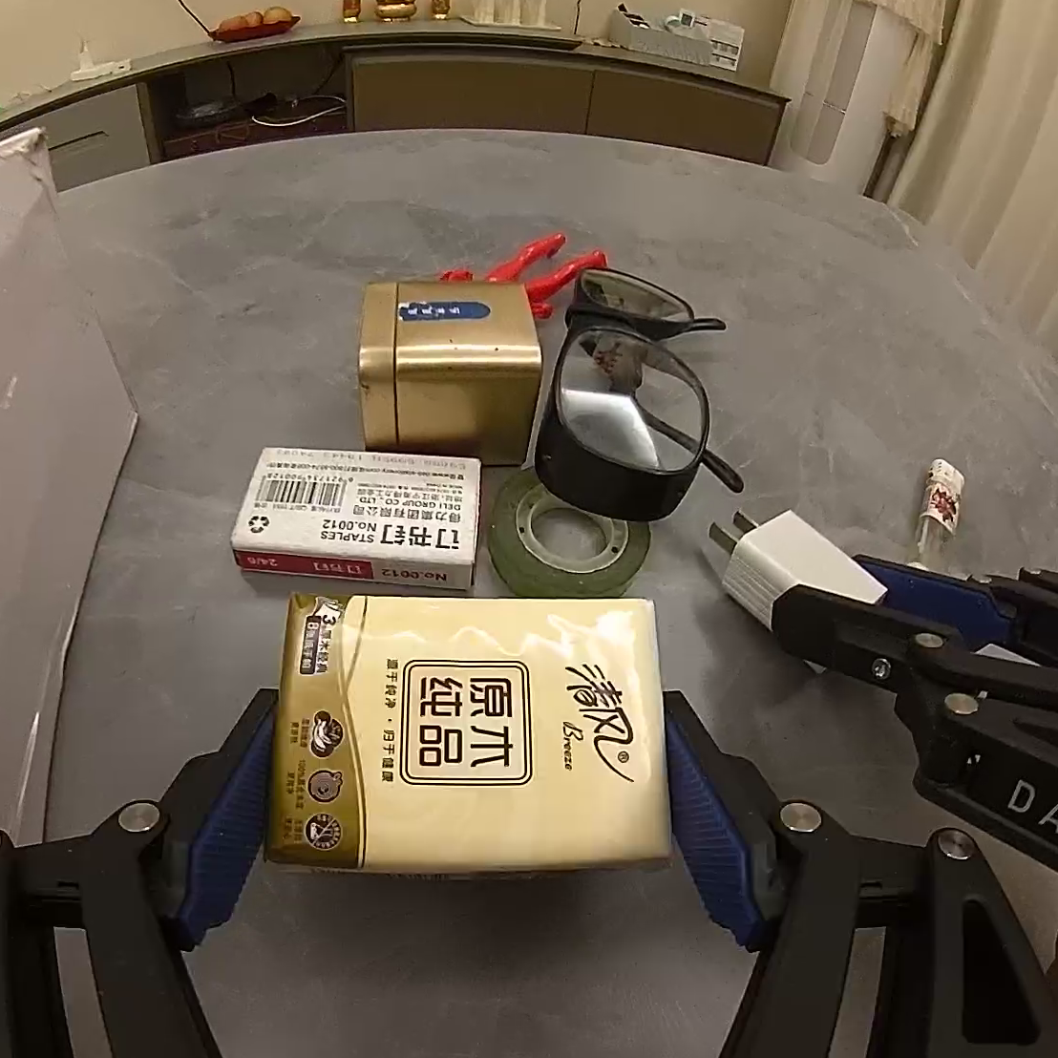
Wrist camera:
### Before I do anything, I need to know how wide the gold tin is. In inches, please. Leave out the unit.
2.0

### Let me know the depth of the green tape roll. In inches, please. Leave out the unit.
6.6

### Could you estimate how far the charger is from the camera (inches)? Leave out the unit.
5.7

